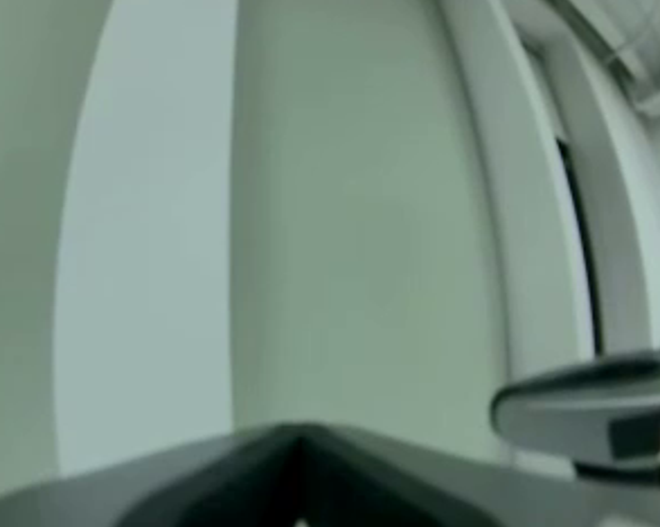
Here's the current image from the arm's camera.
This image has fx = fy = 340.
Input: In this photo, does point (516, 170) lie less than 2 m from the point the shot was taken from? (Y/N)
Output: Y
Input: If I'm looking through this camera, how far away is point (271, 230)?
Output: 0.612 m
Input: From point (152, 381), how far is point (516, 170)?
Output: 1.000 m
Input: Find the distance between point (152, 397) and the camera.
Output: 0.333 m
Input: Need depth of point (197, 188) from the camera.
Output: 0.402 m
